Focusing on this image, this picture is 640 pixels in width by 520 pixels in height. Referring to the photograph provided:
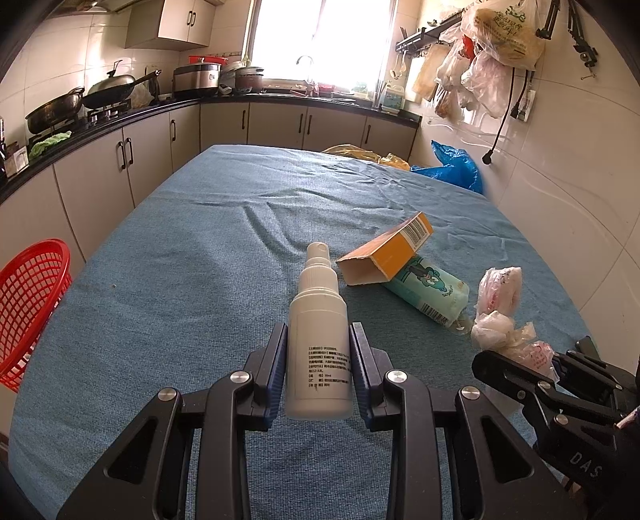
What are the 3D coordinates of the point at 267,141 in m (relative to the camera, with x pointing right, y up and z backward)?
(-0.330, 0.803, -1.422)

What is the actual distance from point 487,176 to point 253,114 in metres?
1.354

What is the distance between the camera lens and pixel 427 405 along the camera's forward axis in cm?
6.2

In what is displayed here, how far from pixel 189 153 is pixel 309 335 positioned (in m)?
1.658

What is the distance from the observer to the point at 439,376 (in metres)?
0.149

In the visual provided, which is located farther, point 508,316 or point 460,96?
point 460,96

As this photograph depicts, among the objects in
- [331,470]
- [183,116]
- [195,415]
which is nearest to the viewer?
[195,415]

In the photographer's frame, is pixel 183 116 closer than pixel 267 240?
No

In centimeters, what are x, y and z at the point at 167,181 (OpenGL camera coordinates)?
(-22.9, 12.7, -30.7)

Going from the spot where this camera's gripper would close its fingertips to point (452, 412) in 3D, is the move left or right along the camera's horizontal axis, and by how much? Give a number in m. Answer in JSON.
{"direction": "right", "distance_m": 0.044}

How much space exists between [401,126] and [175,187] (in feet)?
4.857

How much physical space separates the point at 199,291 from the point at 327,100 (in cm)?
159.5

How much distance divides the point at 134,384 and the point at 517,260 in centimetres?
49.9

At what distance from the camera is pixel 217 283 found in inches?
7.20

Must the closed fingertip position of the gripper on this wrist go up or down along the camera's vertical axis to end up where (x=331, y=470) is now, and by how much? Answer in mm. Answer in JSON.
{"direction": "down", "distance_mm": 74}

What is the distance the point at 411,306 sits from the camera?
0.200 meters

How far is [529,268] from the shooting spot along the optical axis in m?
0.299

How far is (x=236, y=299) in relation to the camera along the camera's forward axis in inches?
6.90

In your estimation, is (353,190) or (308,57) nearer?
(353,190)

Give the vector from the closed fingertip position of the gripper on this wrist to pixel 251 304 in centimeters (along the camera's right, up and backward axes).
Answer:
(-4.9, 0.6, -4.4)

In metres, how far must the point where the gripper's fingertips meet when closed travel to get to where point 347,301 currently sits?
0.067

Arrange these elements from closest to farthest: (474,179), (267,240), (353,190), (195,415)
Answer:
(195,415)
(267,240)
(353,190)
(474,179)

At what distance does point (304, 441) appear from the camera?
10.8 centimetres

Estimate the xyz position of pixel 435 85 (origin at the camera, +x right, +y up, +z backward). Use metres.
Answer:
(0.615, 0.942, -0.915)

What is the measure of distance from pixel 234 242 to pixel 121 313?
12.5 centimetres

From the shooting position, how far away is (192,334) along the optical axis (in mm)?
145

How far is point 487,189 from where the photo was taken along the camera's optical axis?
0.684 m
